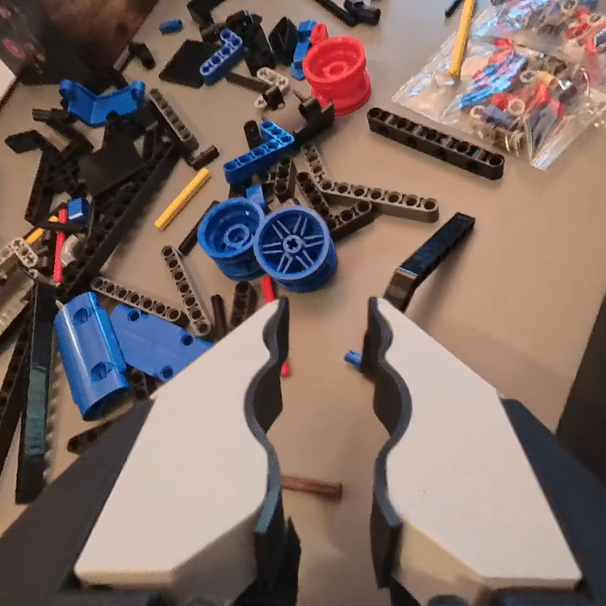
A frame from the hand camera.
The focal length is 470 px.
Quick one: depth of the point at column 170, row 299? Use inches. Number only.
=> 8.8
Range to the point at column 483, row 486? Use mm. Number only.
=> 71
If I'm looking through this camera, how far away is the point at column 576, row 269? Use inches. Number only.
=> 6.9
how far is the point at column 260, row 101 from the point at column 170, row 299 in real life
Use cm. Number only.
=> 12.0
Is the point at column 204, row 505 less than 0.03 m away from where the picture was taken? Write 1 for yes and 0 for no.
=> 0
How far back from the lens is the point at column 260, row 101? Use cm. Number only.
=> 26.7
